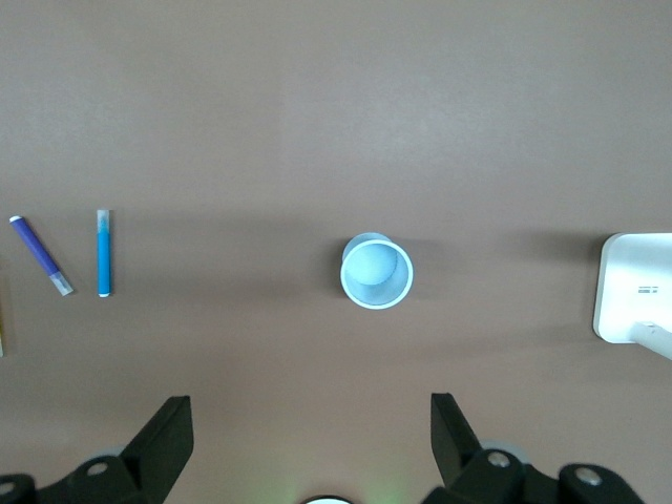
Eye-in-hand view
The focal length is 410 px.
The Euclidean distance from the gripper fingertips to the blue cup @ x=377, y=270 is 43.8 centimeters.
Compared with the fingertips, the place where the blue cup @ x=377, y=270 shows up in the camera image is higher.
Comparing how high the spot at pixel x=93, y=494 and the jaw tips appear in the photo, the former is lower.
